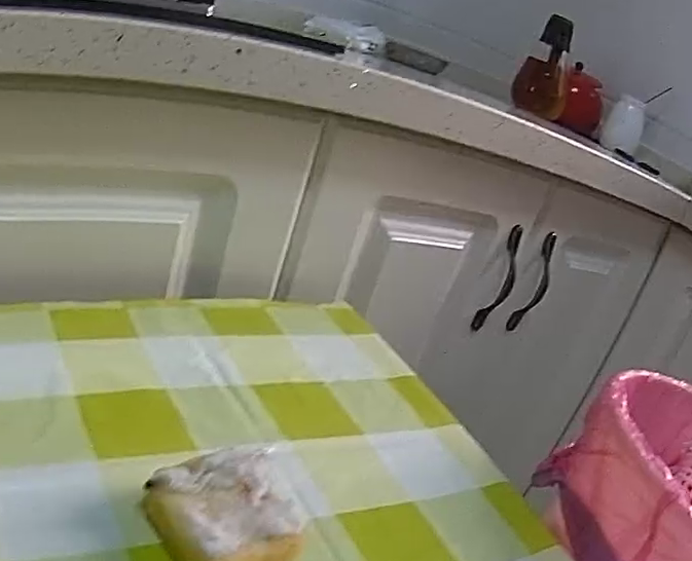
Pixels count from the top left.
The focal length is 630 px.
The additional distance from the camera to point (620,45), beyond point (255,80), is 712 mm.
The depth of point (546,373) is 866 mm.
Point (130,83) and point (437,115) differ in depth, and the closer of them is point (130,83).
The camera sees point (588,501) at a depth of 385 mm.
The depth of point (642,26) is 1083 mm.
